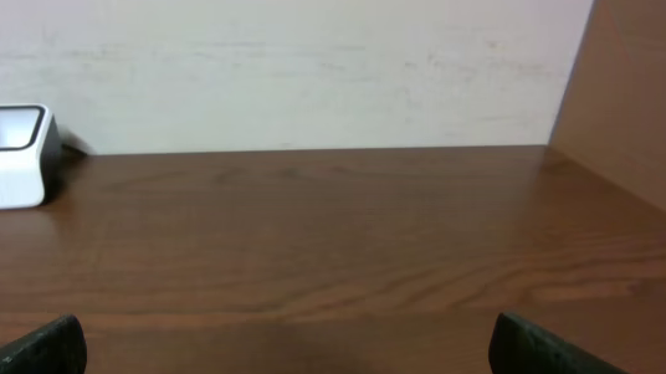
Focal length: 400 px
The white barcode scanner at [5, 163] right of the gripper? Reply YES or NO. NO
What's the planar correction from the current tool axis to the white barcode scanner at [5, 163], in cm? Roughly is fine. left by 29 centimetres / down by 6 centimetres
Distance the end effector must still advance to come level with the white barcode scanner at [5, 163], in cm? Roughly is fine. 32 centimetres
